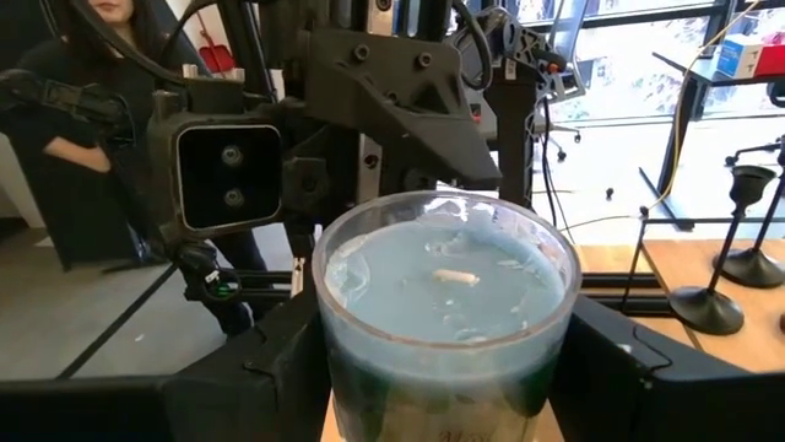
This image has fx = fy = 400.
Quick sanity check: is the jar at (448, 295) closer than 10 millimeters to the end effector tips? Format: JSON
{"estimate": false}
